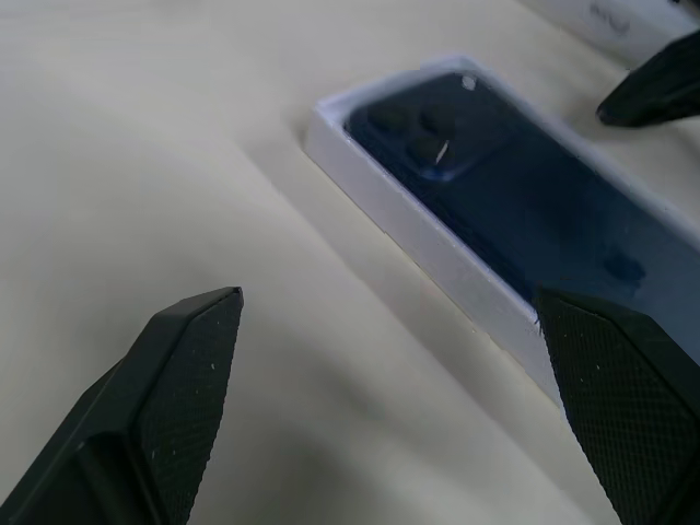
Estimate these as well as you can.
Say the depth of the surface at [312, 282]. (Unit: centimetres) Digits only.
13.2
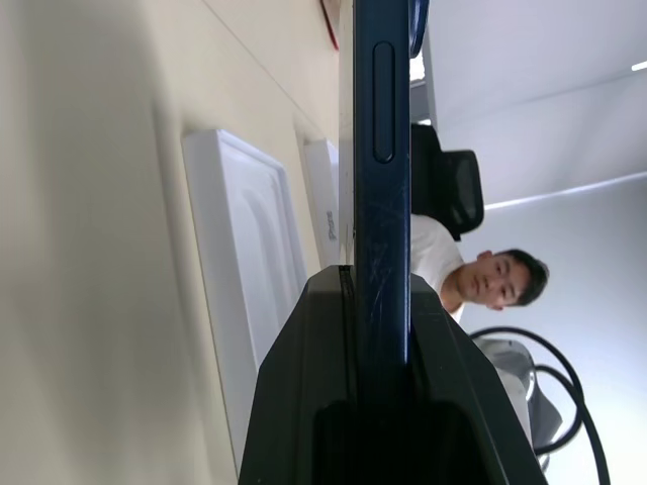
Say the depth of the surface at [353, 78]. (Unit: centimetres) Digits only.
6.6
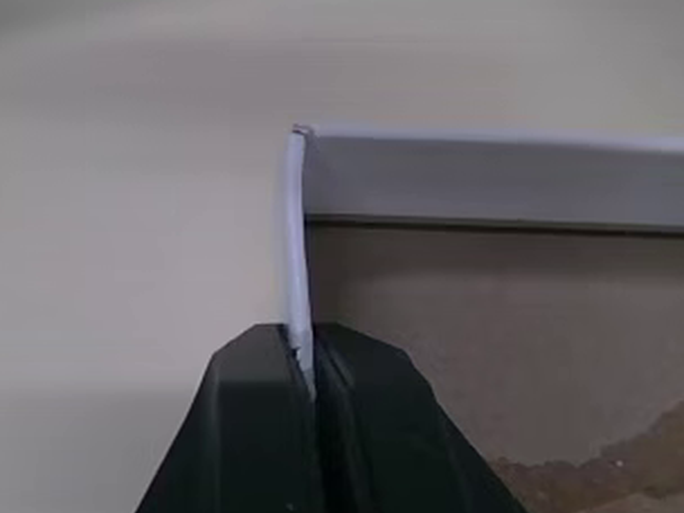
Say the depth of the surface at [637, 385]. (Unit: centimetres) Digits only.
12.1
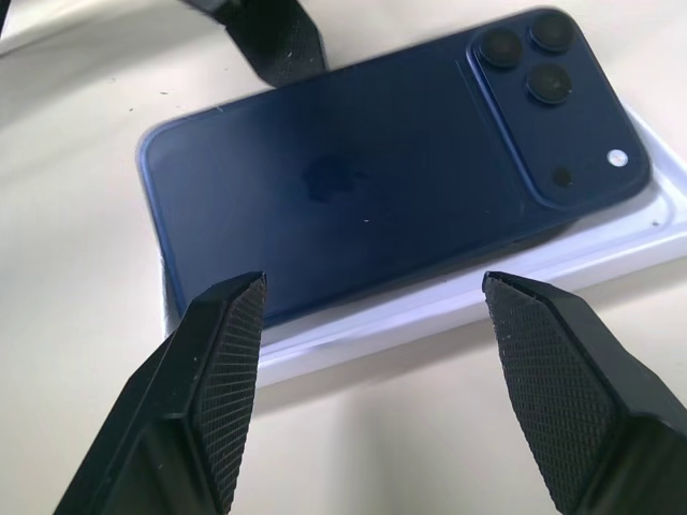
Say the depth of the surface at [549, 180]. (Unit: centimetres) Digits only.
14.2
